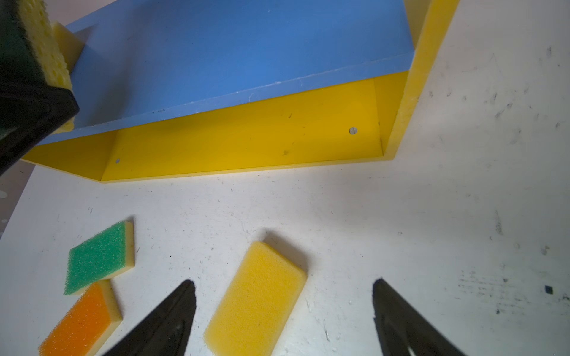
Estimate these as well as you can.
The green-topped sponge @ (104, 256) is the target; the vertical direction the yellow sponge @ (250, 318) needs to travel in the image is up.
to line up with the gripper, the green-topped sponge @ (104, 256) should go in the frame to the right.
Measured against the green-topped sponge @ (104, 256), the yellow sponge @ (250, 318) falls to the right in the image.
